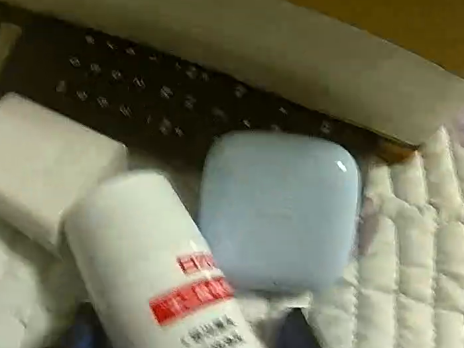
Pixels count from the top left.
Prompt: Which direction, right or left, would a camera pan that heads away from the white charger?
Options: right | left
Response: right

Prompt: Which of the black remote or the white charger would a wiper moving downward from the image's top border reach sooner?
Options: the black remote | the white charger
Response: the black remote

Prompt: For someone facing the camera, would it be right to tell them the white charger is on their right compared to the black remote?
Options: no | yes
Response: yes

